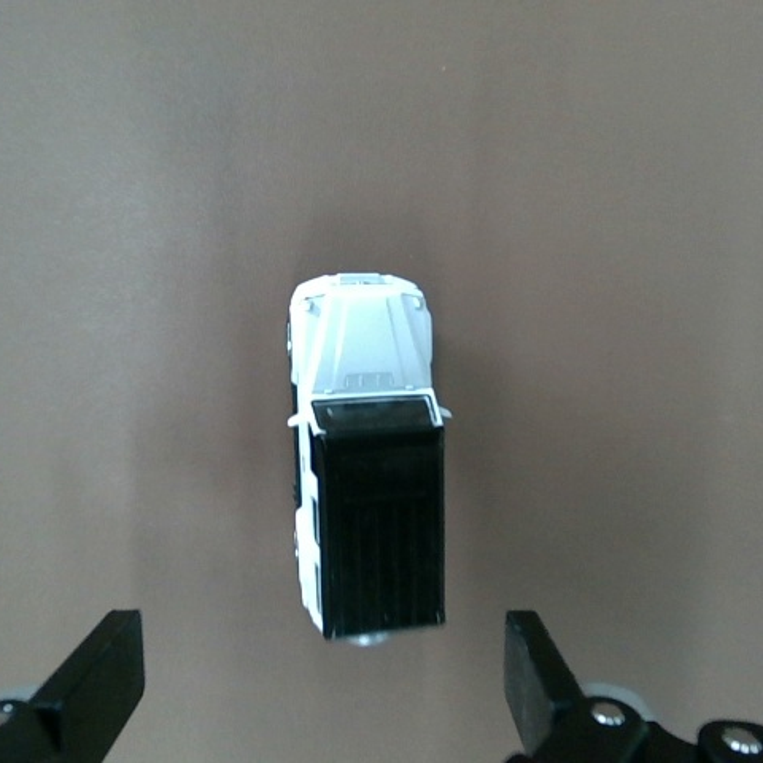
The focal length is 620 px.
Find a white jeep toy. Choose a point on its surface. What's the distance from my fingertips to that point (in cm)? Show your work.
Where the fingertips would meet: at (325, 621), depth ≈ 16.4 cm
White jeep toy: at (367, 417), depth ≈ 20.5 cm
Forward = object depth - fingertip depth = 20.5 - 16.4 = 4.1 cm
Right of the fingertips ≈ 1.2 cm
Down from the fingertips ≈ -5.3 cm
Total distance = √(forward² + right² + down²) = √(4.1² + 1.2² + (-5.3)²) = 6.8 cm
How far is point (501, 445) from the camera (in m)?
0.26
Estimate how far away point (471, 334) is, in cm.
25.1
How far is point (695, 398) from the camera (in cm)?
27.6
